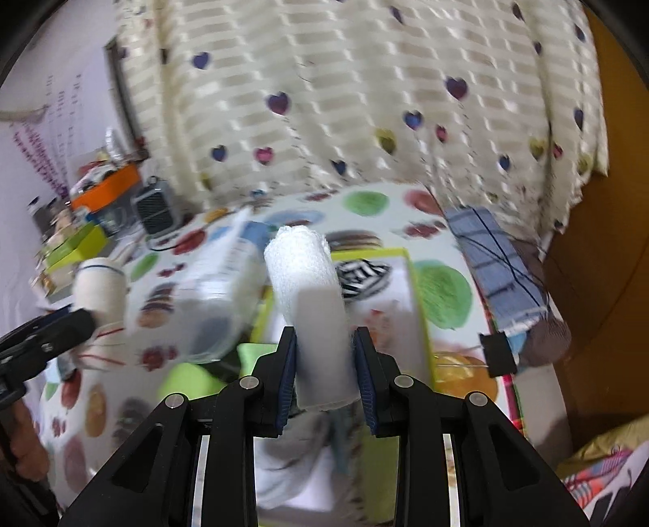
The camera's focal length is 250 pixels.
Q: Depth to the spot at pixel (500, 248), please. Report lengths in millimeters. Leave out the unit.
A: 509
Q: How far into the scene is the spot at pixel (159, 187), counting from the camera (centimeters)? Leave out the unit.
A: 47.1
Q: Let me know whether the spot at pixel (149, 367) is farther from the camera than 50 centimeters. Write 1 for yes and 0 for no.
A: 0
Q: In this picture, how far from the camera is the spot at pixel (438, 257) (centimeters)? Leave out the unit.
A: 29.9
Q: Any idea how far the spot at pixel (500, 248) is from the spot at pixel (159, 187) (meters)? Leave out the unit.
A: 0.841
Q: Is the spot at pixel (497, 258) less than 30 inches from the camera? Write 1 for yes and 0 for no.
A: 1
